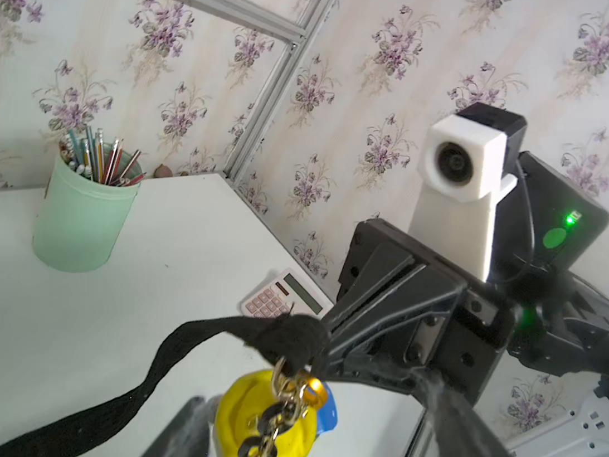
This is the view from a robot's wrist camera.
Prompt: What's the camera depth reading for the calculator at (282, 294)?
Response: 0.749m

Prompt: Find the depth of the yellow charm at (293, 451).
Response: 0.148m

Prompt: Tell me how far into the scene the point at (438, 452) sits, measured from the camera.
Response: 0.081m

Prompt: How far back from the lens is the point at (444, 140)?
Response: 0.164m

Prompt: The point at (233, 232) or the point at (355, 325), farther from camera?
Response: the point at (233, 232)

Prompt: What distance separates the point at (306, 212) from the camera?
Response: 0.970m

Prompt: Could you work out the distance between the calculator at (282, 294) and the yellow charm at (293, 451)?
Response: 0.604m

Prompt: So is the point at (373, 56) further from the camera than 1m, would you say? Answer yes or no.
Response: no

